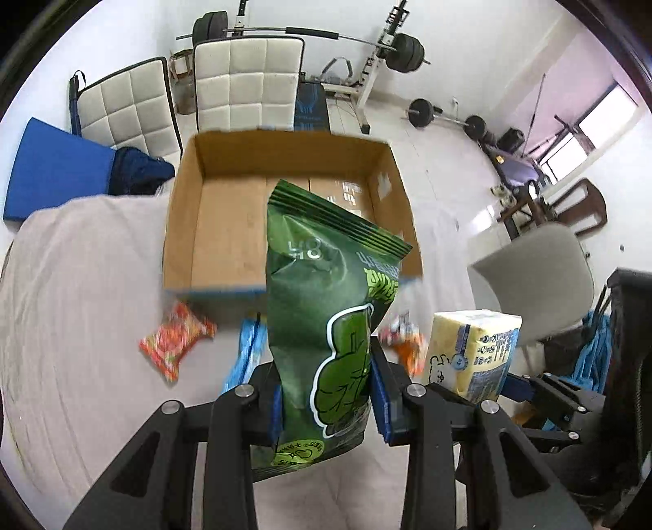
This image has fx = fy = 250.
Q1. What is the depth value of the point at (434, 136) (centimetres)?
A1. Approximately 185 centimetres.

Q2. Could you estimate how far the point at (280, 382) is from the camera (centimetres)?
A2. Approximately 8 centimetres.

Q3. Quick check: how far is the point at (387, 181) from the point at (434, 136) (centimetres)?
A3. Approximately 202 centimetres.

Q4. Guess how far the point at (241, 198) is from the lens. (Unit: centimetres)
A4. Approximately 40 centimetres.

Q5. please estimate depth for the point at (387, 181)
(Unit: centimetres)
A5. Approximately 39 centimetres.

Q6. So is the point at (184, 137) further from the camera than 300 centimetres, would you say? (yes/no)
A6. No.

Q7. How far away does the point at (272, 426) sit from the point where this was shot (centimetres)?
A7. Approximately 6 centimetres.

